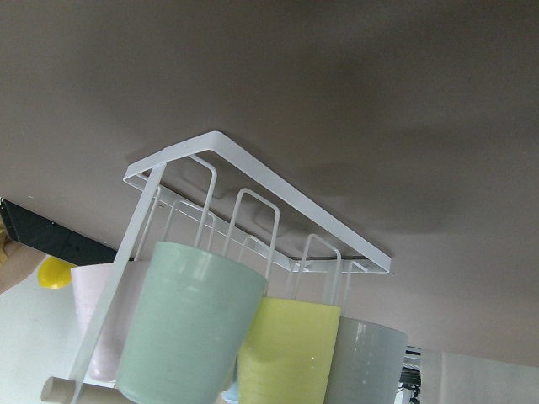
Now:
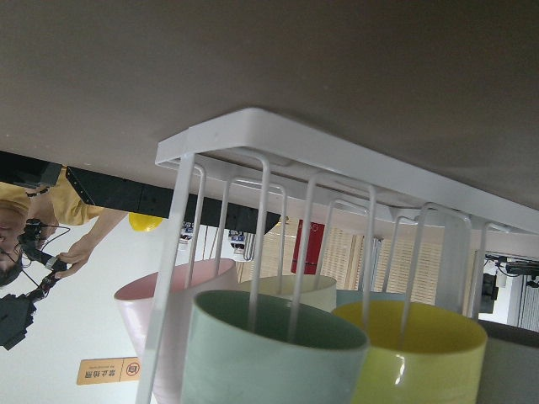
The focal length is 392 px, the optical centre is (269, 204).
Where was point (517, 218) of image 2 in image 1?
[367, 250]
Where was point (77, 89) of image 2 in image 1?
[104, 104]
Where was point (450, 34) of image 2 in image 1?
[313, 94]
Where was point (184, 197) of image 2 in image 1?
[152, 190]
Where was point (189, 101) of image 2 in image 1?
[177, 123]
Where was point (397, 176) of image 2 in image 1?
[293, 196]
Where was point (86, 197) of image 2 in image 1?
[13, 233]
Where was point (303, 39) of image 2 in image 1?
[254, 87]
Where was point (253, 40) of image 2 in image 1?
[231, 85]
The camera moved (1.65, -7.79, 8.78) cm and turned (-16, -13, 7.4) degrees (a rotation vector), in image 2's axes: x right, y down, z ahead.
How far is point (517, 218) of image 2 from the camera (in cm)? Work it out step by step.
Same point in image 1: (367, 250)
Lens distortion: small
Corrected for the turn = (367, 250) rotated by (16, 13, -7.4) degrees = (469, 118)
Shift in y = 118 − 218 = -100 px
Pixels from centre = 118 − 204 = -86 px
Depth = (focal length × move down − pixels from centre × move ahead) ÷ shift = (392 × (-7.79) − (-86) × 8.78) ÷ (-100) = (-3053.68 − (-755.08)) ÷ (-100) = -2298.6 ÷ (-100) = 23.0 cm
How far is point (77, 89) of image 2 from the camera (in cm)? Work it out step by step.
Same point in image 1: (104, 104)
Lens distortion: small
Corrected for the turn = (104, 104) rotated by (16, 13, -7.4) degrees = (171, 6)
Shift in x = 171 − 77 = 94 px
Pixels from centre = 171 − 269 = -98 px
Depth = (focal length × move right − pixels from centre × move ahead) ÷ shift = (392 × 1.65 − (-98) × 8.78) ÷ 94 = (646.8 − (-860.44)) ÷ 94 = 1507.24 ÷ 94 = 16.0 cm
